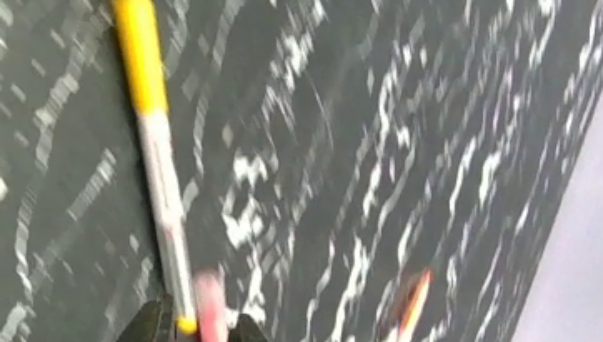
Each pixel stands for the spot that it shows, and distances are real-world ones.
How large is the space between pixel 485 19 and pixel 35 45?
35.3cm

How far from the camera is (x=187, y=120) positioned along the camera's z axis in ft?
0.933

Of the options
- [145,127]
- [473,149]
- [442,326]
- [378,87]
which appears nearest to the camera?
[145,127]

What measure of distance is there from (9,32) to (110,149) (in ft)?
0.191

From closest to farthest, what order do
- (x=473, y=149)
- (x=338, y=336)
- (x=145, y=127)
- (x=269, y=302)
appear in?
(x=145, y=127), (x=269, y=302), (x=338, y=336), (x=473, y=149)

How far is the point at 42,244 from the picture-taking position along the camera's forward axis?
9.35 inches

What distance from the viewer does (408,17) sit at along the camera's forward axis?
0.413m

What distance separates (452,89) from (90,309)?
0.302 m

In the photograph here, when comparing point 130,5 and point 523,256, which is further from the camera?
point 523,256

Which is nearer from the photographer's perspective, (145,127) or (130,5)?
(130,5)

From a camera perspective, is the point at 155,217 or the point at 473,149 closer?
the point at 155,217

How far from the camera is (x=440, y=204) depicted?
1.699ft

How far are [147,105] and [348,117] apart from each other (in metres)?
0.156

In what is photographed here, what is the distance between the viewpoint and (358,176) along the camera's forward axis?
16.18 inches

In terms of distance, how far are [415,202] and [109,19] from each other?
287 mm

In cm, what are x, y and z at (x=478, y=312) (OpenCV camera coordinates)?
(15.6, 12.7, 65.6)

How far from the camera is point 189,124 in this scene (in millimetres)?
285

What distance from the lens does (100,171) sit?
0.252 m

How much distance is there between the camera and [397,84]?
1.380 feet

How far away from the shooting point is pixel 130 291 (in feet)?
0.915

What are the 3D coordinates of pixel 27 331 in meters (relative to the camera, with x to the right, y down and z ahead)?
(-0.096, 0.056, 0.240)

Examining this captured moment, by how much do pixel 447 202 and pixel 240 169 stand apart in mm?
247

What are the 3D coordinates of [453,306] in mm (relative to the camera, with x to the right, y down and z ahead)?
(121, 110, 595)
